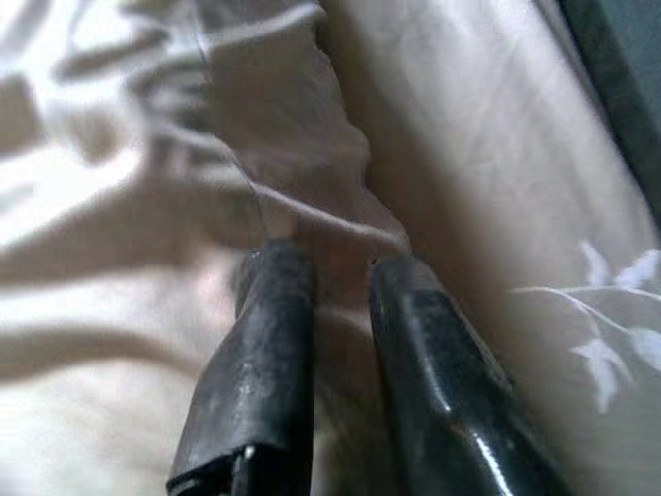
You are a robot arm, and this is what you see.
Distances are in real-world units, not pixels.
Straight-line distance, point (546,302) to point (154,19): 20 cm.
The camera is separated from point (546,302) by 20 cm.
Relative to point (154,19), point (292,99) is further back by 4 cm.
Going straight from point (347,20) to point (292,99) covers 13 cm.
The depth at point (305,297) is 7 cm.
